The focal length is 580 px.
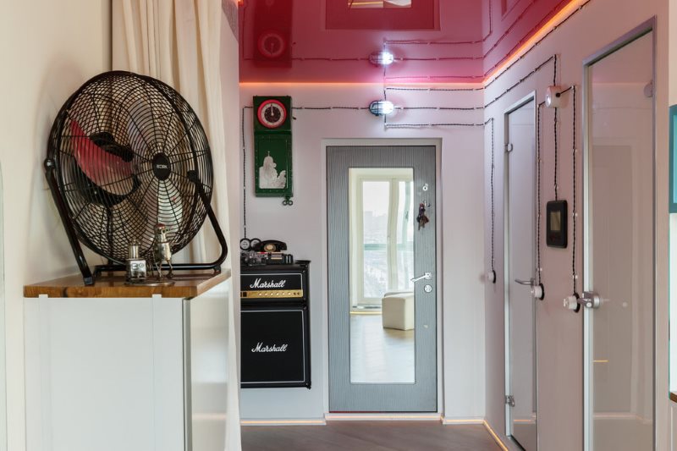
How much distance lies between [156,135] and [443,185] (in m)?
2.91

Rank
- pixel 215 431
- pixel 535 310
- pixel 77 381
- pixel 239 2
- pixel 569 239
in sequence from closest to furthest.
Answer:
1. pixel 77 381
2. pixel 215 431
3. pixel 569 239
4. pixel 535 310
5. pixel 239 2

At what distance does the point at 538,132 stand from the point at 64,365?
2538mm

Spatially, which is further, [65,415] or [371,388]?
[371,388]

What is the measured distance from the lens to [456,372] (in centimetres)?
427

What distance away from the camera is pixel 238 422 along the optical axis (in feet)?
7.29

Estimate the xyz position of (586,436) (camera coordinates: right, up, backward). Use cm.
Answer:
(109, -92, -252)

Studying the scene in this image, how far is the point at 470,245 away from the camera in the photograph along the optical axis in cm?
426

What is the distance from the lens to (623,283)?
7.30 ft

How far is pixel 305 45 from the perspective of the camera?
4.20 m

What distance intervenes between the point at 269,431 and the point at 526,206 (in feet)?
7.83

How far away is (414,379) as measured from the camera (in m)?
4.40

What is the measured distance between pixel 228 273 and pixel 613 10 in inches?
70.3

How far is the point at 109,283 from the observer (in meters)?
1.43

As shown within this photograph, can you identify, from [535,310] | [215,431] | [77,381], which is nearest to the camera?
[77,381]

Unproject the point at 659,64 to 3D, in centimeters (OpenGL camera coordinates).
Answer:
(106, 53, -190)

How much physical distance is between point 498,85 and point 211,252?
101 inches

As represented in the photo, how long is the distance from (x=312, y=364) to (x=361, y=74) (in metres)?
2.16

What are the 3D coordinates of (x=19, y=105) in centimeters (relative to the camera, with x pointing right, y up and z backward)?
(-78, 29, -141)

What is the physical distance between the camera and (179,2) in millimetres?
1931

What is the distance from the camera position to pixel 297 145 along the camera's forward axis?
4250 millimetres

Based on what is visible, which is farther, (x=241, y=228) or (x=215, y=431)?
(x=241, y=228)

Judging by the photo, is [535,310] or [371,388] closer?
[535,310]
